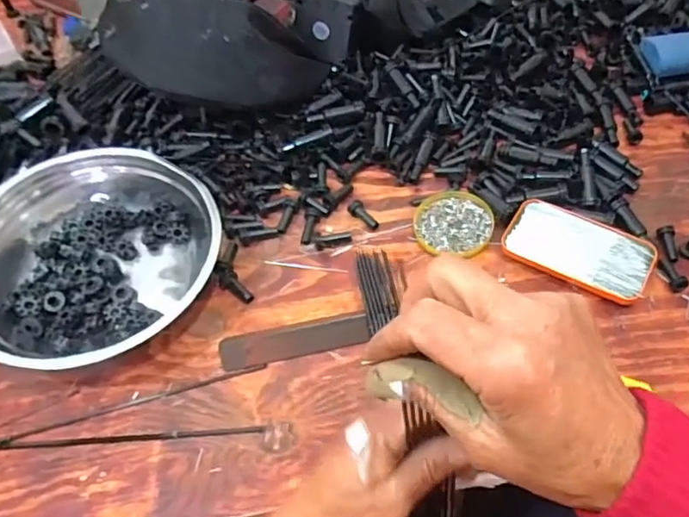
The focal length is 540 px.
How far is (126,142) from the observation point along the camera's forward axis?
2.278 ft

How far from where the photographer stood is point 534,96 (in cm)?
62.9

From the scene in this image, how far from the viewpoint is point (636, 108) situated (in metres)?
0.62

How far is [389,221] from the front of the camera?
58.7 centimetres

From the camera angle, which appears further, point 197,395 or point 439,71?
point 439,71

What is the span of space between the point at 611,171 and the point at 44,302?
0.59 metres

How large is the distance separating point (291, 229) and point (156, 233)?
13.5cm

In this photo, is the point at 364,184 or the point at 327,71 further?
the point at 327,71

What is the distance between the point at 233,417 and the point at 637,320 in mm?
377

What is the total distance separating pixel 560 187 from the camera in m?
0.56

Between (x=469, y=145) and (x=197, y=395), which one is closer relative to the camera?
(x=197, y=395)

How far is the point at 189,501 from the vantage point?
458 mm

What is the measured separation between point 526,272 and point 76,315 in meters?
0.43

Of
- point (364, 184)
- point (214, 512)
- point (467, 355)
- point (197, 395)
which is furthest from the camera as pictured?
point (364, 184)

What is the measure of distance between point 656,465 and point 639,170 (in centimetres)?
46.1

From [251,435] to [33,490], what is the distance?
17.1 cm

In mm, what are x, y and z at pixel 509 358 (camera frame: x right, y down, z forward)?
(64, 38, 199)

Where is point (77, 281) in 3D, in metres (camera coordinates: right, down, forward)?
(-0.248, 0.022, 0.578)

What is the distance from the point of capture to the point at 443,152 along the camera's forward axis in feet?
2.07

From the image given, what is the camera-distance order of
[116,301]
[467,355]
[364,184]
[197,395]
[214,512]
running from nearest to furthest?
[467,355]
[214,512]
[197,395]
[116,301]
[364,184]

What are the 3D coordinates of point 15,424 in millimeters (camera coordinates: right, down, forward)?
(-273, 142, 523)

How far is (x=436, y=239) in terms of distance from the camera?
56.0 centimetres

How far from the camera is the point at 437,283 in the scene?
234mm
